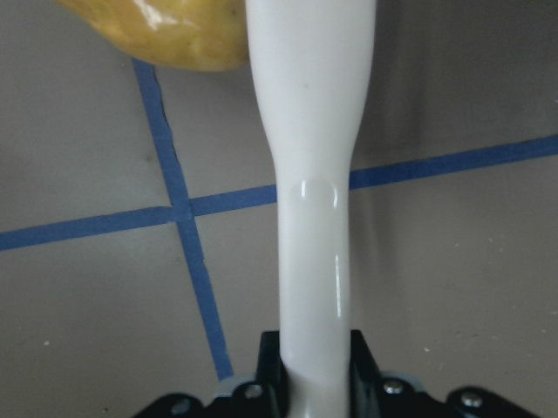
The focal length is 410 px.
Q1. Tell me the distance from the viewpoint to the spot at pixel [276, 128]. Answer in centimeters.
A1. 12.4

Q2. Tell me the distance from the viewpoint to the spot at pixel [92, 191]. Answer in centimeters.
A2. 20.5

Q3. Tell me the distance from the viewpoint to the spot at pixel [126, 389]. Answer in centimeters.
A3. 24.6

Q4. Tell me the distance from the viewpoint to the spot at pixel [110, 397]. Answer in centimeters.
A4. 24.8

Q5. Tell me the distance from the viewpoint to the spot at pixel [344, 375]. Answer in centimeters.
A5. 12.8

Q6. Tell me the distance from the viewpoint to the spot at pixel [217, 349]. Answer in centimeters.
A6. 23.9

